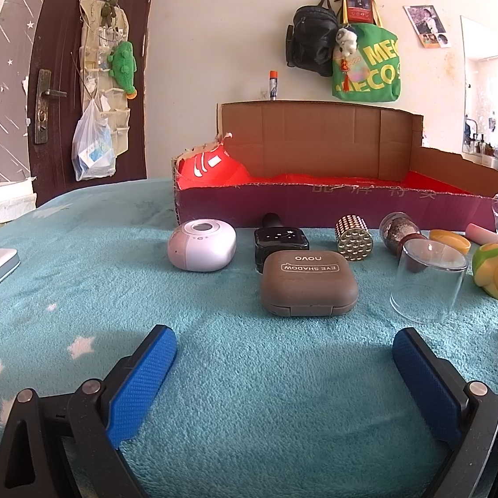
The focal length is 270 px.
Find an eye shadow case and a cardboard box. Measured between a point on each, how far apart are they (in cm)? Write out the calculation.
Eye shadow case: at (309, 288), depth ≈ 12.6 cm
Cardboard box: at (329, 205), depth ≈ 22.9 cm
Difference in the image plane ≈ 6.4 cm
Depth difference = 22.9 - 12.6 = 10.3 cm
Total distance = sqrt(difference in the image plane^2 + depth difference^2) = sqrt(6.4^2 + 10.3^2) = 12.1 cm
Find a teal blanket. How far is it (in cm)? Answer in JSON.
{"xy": [241, 413], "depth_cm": 8.0}
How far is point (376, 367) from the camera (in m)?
0.10
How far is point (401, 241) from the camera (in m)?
0.18
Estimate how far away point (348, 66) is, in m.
0.94
